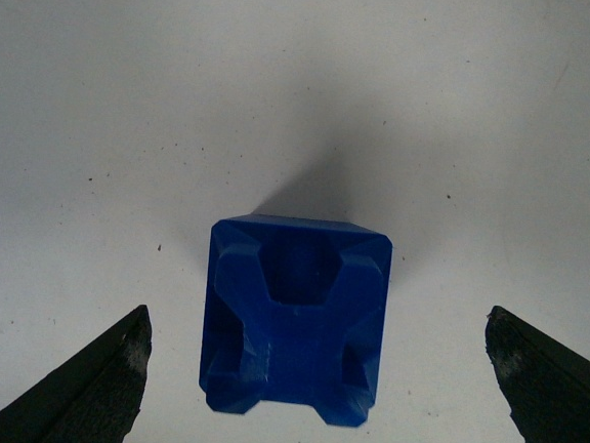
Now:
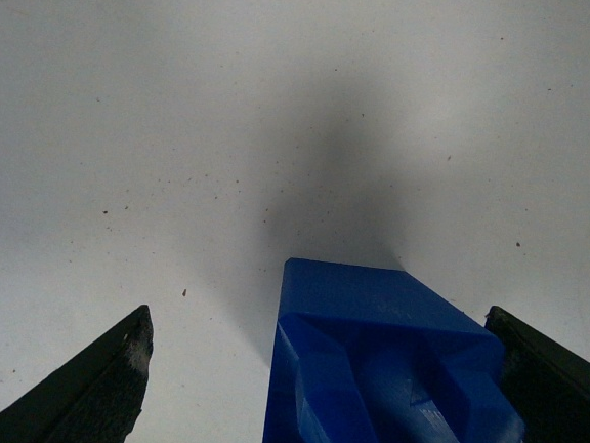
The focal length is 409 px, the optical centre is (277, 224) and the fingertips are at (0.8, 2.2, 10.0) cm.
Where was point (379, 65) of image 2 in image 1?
[321, 45]
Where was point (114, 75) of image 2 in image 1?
[97, 62]
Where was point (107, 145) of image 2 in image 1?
[91, 121]
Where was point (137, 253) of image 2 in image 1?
[118, 214]
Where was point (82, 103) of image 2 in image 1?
[70, 86]
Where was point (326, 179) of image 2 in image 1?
[279, 145]
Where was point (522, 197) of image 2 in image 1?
[450, 155]
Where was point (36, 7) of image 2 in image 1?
[31, 7]
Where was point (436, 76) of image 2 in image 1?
[371, 53]
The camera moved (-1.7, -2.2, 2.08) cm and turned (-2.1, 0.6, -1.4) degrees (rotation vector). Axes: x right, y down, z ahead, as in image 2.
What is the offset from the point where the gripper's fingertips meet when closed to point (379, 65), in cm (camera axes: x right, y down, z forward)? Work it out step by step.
Same point in image 1: (321, 45)
Lens distortion: small
Corrected for the turn = (321, 45) rotated by (2.1, -0.6, 1.4) degrees = (322, 28)
Disparity in x = 322 - 379 = -57 px
Pixels from centre = 322 - 277 = 45 px
Depth = (focal length * move right - pixels from centre * move ahead) / disparity = (409 * (-1.7) - 45 * 2.08) / (-57) = (-695.3 - 93.6) / (-57) = -788.9 / (-57) = 13.8 cm
Right of the camera = (x - centre x) * depth / focal length = (379 - 277) * 13.8 / 409 = 3.4 cm
Down from the camera = (y - centre y) * depth / focal length = (65 - 224) * 13.8 / 409 = -5.4 cm
Offset = (right, down, depth) - fingertips = (3.4, -5.4, 13.8) - (0.8, 2.2, 10.0) = (2.6, -7.6, 3.8) cm
Between the fingers? no
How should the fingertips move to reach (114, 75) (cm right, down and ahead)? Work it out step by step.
Same point in image 1: (97, 62)
Lens distortion: small
Corrected for the turn = (97, 62) rotated by (2.1, -0.6, 1.4) degrees = (93, 39)
Disparity in y = 39 - 75 = -36 px
Pixels from centre = 39 - 224 = -185 px
Depth = (focal length * move down - pixels from centre * move ahead) / disparity = (409 * (-2.2) - (-185) * 2.08) / (-36) = (-899.8 - (-384.8)) / (-36) = -515 / (-36) = 14.3 cm
Right of the camera = (x - centre x) * depth / focal length = (114 - 277) * 14.3 / 409 = -5.7 cm
Down from the camera = (y - centre y) * depth / focal length = (75 - 224) * 14.3 / 409 = -5.2 cm
Offset = (right, down, depth) - fingertips = (-5.7, -5.2, 14.3) - (0.8, 2.2, 10.0) = (-6.5, -7.4, 4.3) cm
Between the fingers? no
